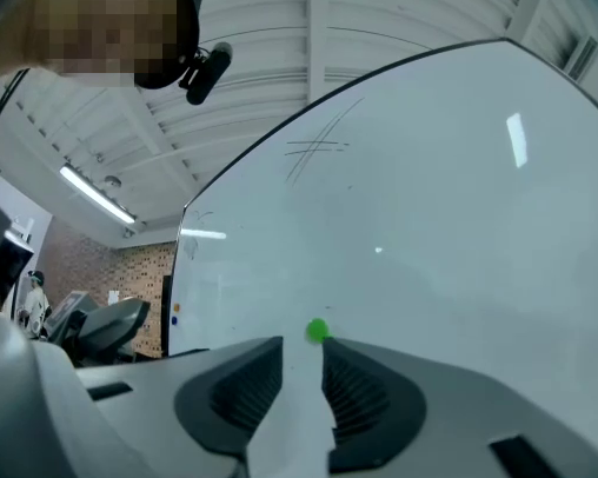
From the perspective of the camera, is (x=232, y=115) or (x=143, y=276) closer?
(x=232, y=115)

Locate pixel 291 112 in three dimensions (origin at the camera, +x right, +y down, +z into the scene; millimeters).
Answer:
(-76, -1149, 1437)

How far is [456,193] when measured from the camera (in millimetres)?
163

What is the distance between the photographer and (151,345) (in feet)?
6.453

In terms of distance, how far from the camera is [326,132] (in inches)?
12.56

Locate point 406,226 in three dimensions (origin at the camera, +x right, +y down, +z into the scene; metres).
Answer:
(0.125, -0.015, 0.188)

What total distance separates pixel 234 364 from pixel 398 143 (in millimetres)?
308

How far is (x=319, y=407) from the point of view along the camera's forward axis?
17.1 cm

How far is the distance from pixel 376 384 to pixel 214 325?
375 mm

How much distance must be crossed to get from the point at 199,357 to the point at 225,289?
301mm

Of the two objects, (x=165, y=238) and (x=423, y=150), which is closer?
(x=423, y=150)

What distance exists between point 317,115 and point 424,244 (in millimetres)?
351

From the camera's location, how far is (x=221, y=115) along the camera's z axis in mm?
1401

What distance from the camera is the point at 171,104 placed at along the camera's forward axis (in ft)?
3.873

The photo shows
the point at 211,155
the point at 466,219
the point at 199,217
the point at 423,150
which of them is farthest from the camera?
the point at 211,155

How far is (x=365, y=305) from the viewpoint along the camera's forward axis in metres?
0.188

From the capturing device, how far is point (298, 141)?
14.18 inches

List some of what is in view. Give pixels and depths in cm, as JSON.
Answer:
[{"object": "magnet", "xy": [317, 331], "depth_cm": 21.0}]
